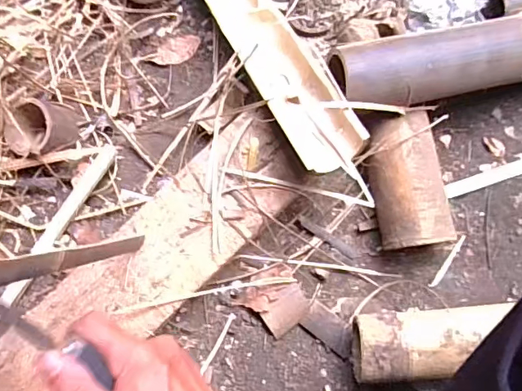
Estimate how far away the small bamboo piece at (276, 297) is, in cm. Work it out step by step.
Opposite edges: (254, 277), (301, 320)
Physical span ≈ 7.9 cm
Span in the image = √((301 - 254)² + (320 - 277)²) = 64 px
Focal length ≈ 470 px
Depth = focal length × physical span / span in the image = 470 × 7.9 / 64 = 58.0 cm
